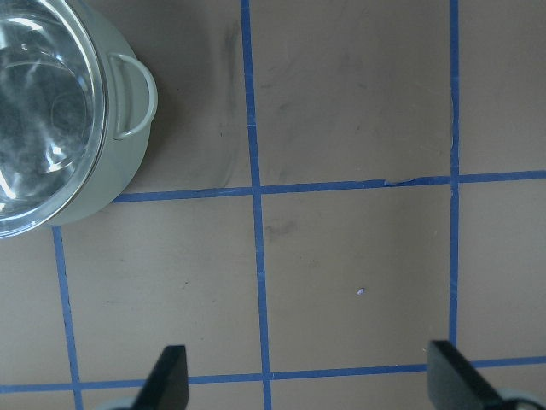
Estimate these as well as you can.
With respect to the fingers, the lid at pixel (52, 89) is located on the left.
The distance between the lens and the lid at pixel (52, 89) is sixteen inches.
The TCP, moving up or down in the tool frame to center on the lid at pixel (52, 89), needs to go six inches up.
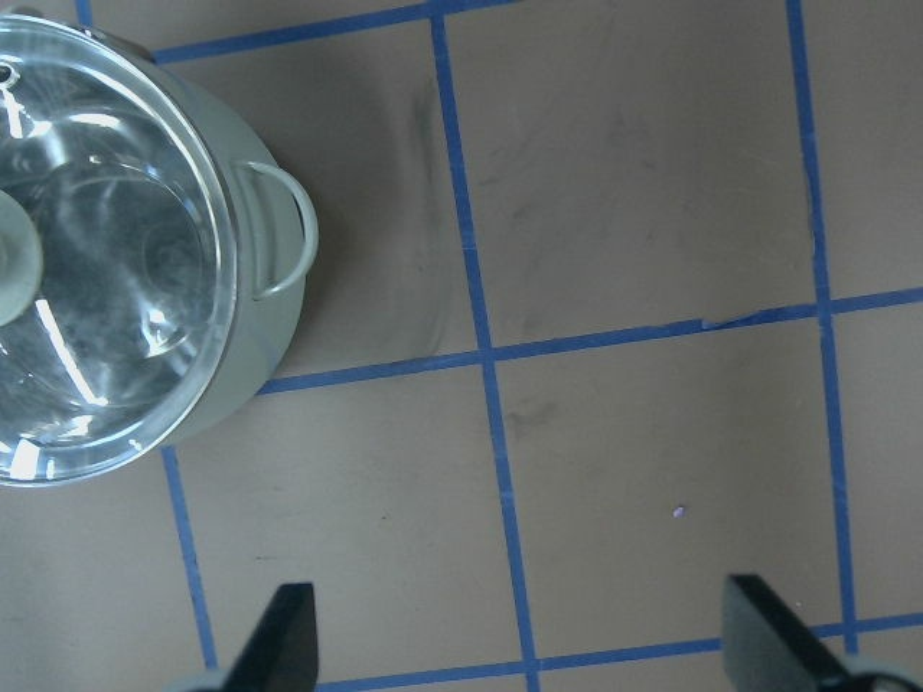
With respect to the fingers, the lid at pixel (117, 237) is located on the left.
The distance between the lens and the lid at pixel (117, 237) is seventeen inches.
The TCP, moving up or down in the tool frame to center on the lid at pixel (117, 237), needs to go four inches up.
